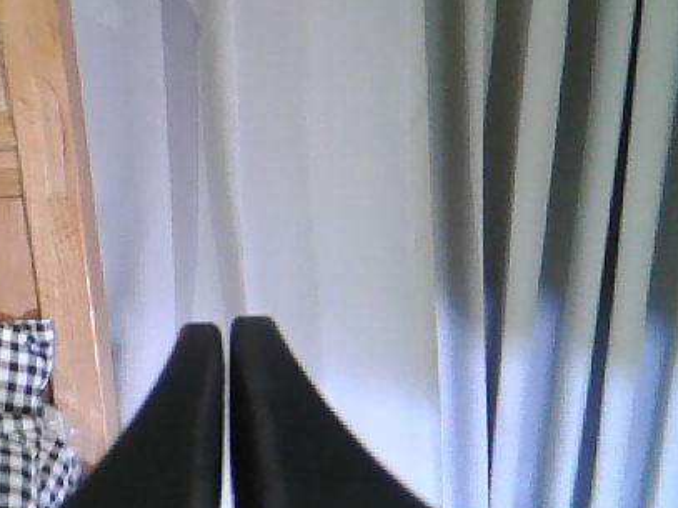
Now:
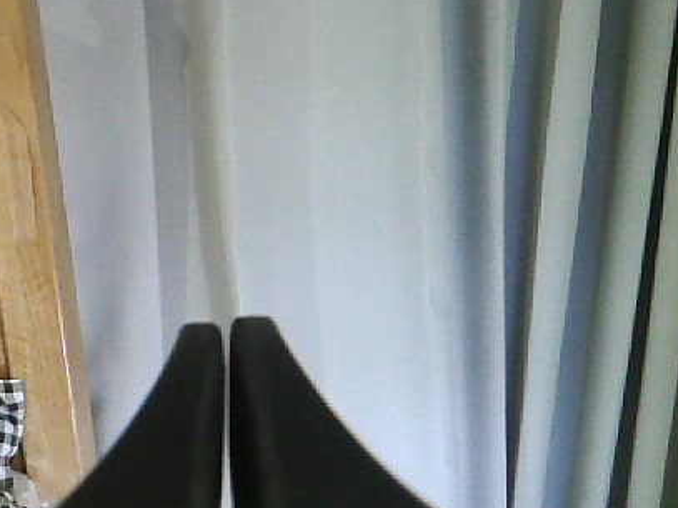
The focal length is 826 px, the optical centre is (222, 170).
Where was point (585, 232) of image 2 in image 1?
[558, 198]
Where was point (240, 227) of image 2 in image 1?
[245, 187]
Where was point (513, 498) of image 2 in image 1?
[493, 443]
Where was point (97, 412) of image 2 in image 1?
[116, 354]
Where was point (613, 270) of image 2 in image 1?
[582, 232]
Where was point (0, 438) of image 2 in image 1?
[33, 371]
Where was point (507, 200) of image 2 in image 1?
[486, 168]
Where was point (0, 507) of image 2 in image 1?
[33, 428]
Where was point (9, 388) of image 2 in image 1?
[40, 328]
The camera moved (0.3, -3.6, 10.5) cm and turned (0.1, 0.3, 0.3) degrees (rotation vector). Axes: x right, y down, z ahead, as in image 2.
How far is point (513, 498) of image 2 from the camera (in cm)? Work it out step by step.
Same point in image 1: (493, 443)
Lens distortion: small
With the camera's turn undone = (493, 443) rotated by (-0.1, -0.3, -0.3) degrees = (490, 443)
Disparity in y = 443 - 498 = -55 px
Pixels from centre = 443 - 170 = 273 px
Depth = (focal length * move down - pixels from centre * move ahead) / disparity = (826 * (-3.6) - 273 * 10.5) / (-55) = (-2973.6 - 2866.5) / (-55) = -5840.1 / (-55) = 106.2 cm
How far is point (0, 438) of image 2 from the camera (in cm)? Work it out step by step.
Same point in image 1: (33, 371)
Lens distortion: small
With the camera's turn undone = (33, 371) rotated by (-0.1, -0.3, -0.3) degrees = (29, 374)
Disparity in y = 374 - 438 = -64 px
Pixels from centre = 374 - 170 = 204 px
Depth = (focal length * move down - pixels from centre * move ahead) / disparity = (826 * (-3.6) - 204 * 10.5) / (-64) = (-2973.6 - 2142) / (-64) = -5115.6 / (-64) = 79.9 cm
